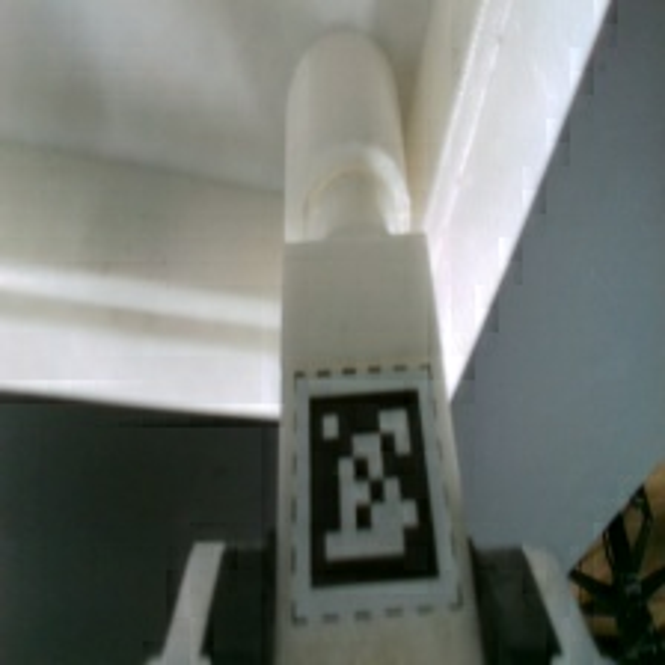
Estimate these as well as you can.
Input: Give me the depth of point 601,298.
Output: 18.6 cm
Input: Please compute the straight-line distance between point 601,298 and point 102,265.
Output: 17.8 cm
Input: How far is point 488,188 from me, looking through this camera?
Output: 11.9 cm
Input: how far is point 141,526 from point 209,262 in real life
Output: 15.3 cm
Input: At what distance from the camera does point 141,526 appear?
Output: 25.4 cm
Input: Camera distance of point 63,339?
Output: 13.8 cm
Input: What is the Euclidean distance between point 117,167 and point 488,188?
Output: 10.9 cm
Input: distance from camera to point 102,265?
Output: 13.0 cm
